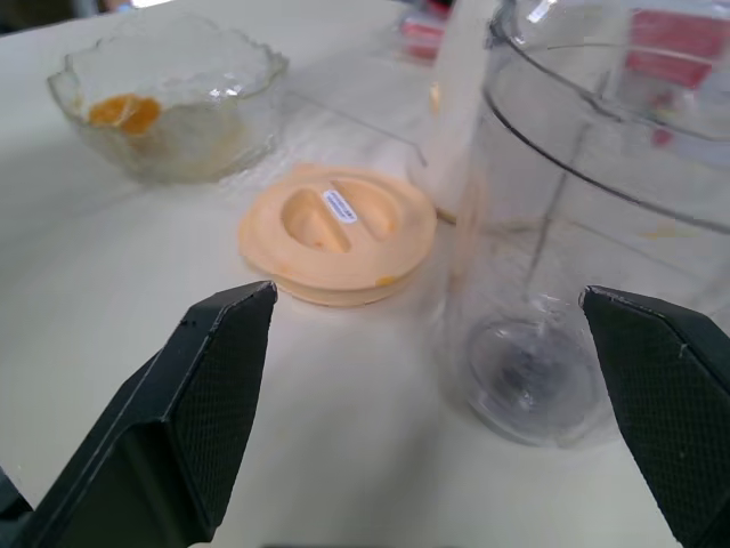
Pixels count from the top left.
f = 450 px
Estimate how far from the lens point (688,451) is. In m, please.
The depth is 0.068 m.
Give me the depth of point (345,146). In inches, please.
Roughly 16.7 in from the viewpoint.
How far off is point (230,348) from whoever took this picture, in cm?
Point (230,348) sits about 7.5 cm away.
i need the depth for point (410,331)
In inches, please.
I'd say 10.7 in.
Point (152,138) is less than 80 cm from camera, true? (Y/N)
Y.
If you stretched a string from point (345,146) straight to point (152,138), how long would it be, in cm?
Roughly 16.9 cm in a straight line.
